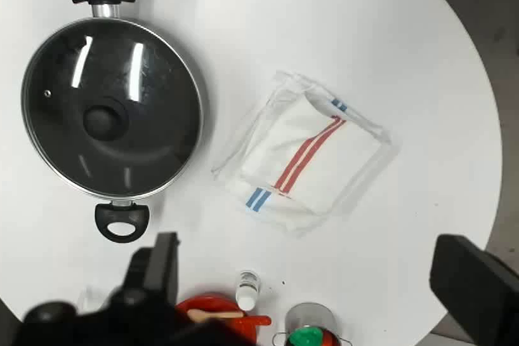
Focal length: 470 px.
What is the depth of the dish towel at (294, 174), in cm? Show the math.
Actual size ≈ 22.0 cm
Edge pixels: (264, 220), (343, 103)
Apparent size = sqrt((343 - 264)^2 + (220 - 103)^2) = 141 px
Depth = focal length * actual size / apparent size = 470 * 22.0 / 141 = 73.3 cm
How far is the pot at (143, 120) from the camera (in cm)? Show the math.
Actual size ≈ 25.1 cm
Edge pixels: (35, 148), (179, 54)
Apparent size = sqrt((179 - 35)^2 + (148 - 54)^2) = 172 px
Depth = focal length * actual size / apparent size = 470 * 25.1 / 172 = 68.6 cm
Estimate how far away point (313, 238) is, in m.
0.78
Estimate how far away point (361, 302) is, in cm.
81.3
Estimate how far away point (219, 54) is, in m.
0.68
